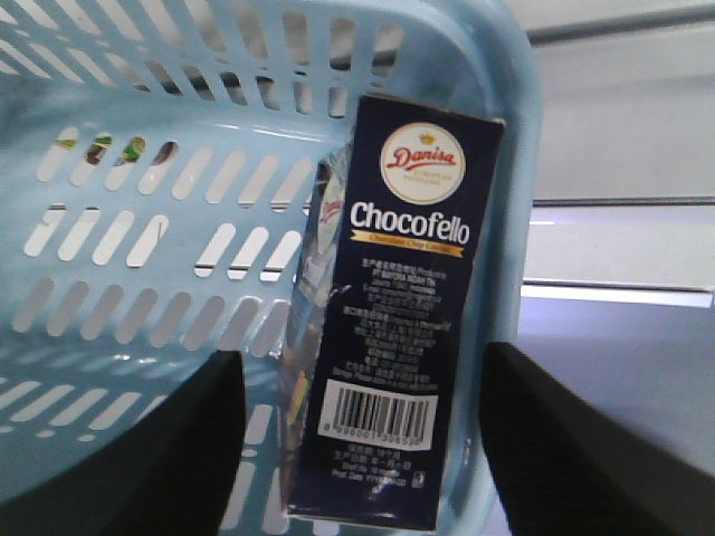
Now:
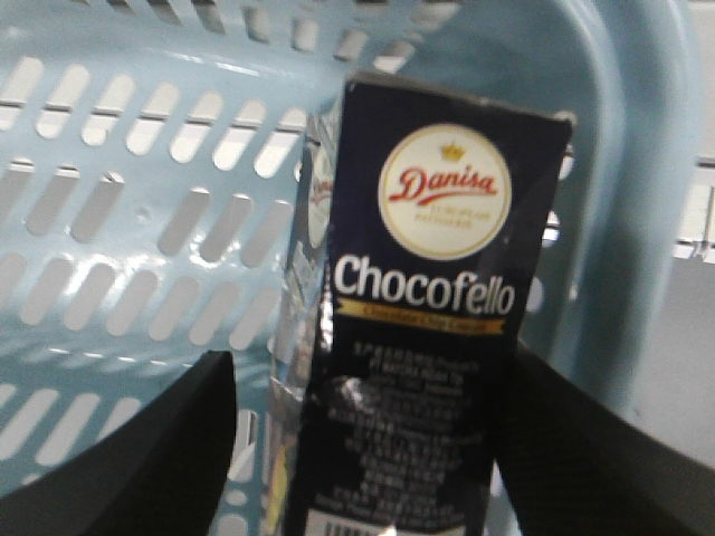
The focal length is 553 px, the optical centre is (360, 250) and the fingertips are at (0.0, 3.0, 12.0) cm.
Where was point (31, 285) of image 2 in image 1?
[91, 307]
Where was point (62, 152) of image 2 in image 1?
[122, 200]
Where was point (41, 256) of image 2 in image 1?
[101, 283]
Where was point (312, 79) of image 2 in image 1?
[315, 135]
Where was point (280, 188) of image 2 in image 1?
[291, 221]
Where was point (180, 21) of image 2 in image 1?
[215, 98]
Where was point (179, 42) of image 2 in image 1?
[213, 115]
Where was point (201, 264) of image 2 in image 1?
[227, 284]
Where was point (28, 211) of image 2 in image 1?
[94, 247]
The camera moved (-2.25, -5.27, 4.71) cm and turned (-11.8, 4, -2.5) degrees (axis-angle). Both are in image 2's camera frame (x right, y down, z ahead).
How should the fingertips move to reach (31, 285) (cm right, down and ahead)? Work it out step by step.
Same point in image 1: (91, 307)
Lens distortion: small
Corrected for the turn = (91, 307) rotated by (11.8, -4, 2.5) degrees = (41, 180)
Shift in y = 180 - 285 = -105 px
Pixels from centre = 180 - 250 = -70 px
Depth = (focal length · move down - pixels from centre · move ahead) / shift = (553 · (-5.27) - (-70) · 4.71) / (-105) = (-2914.31 - (-329.7)) / (-105) = -2584.61 / (-105) = 24.6 cm
Right of the camera = (x - centre x) · depth / focal length = (31 - 360) · 24.6 / 553 = -14.6 cm
Down from the camera = (y - centre y) · depth / focal length = (285 - 250) · 24.6 / 553 = 1.6 cm
Offset = (right, down, depth) - fingertips = (-14.6, 1.6, 24.6) - (0.0, 3.0, 12.0) = (-14.6, -1.4, 12.6) cm
If I closed now, would that point be between the fingertips? no
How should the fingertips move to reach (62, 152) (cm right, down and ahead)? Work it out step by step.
Same point in image 1: (122, 200)
Lens distortion: small
Corrected for the turn = (122, 200) rotated by (11.8, -4, 2.5) degrees = (68, 65)
Shift in y = 65 - 152 = -87 px
Pixels from centre = 65 - 250 = -185 px
Depth = (focal length · move down - pixels from centre · move ahead) / shift = (553 · (-5.27) - (-185) · 4.71) / (-87) = (-2914.31 - (-871.35)) / (-87) = -2042.96 / (-87) = 23.5 cm
Right of the camera = (x - centre x) · depth / focal length = (62 - 360) · 23.5 / 553 = -12.7 cm
Down from the camera = (y - centre y) · depth / focal length = (152 - 250) · 23.5 / 553 = -4.2 cm
Offset = (right, down, depth) - fingertips = (-12.7, -4.2, 23.5) - (0.0, 3.0, 12.0) = (-12.7, -7.2, 11.5) cm
If I closed now, would that point be between the fingertips? no
